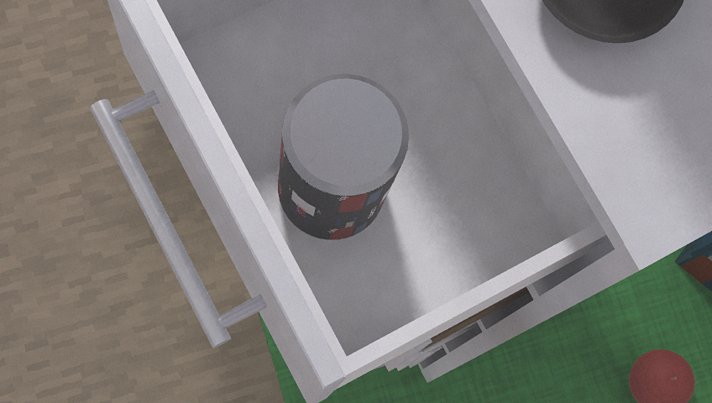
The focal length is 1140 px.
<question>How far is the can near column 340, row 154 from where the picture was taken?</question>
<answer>58.4 centimetres</answer>
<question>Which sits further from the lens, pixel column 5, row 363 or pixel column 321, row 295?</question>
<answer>pixel column 5, row 363</answer>
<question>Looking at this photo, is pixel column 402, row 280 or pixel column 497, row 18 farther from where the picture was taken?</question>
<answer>pixel column 402, row 280</answer>
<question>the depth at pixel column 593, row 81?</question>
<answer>56.1 centimetres</answer>
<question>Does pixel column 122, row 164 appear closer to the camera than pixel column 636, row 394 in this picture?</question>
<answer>yes</answer>
